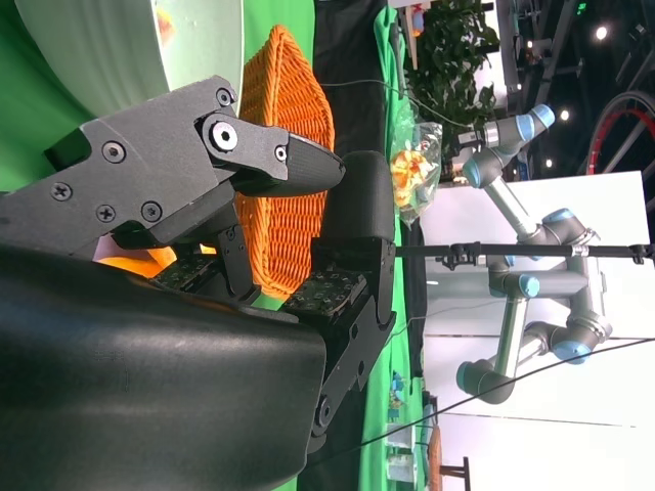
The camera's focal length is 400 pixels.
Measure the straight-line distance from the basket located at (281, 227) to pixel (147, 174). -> Roughly 1.4 feet in a straight line.
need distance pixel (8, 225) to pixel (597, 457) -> About 6.8 feet apart.
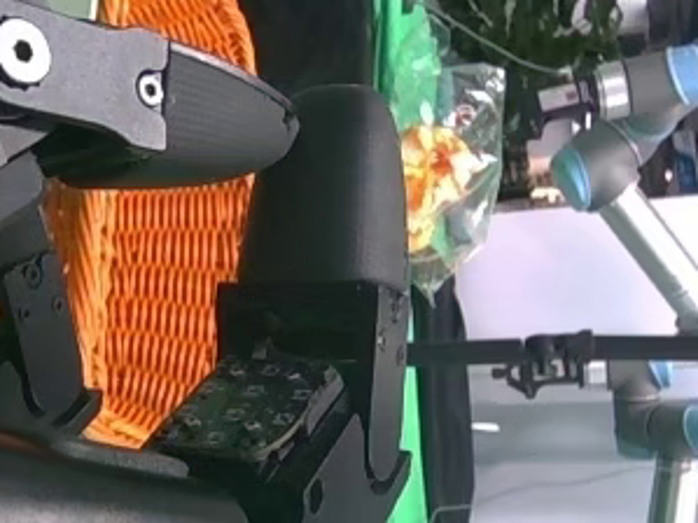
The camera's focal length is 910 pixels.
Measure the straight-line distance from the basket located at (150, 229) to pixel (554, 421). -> Roughly 4.0 feet in a straight line.
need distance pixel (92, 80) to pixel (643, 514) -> About 6.0 feet apart.
